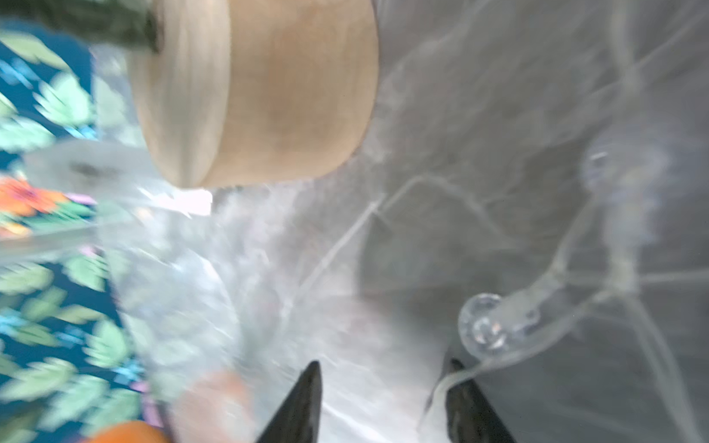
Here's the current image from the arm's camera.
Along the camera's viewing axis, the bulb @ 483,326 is 7.6 cm out.
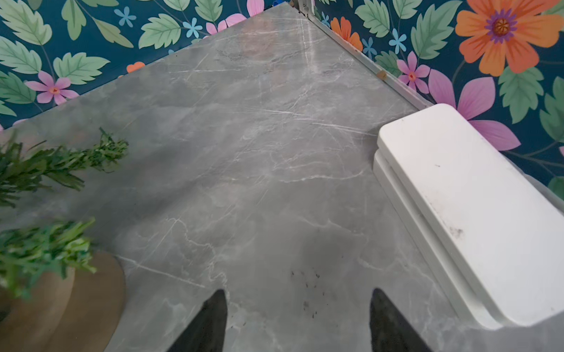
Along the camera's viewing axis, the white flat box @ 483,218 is 14.7 cm out.
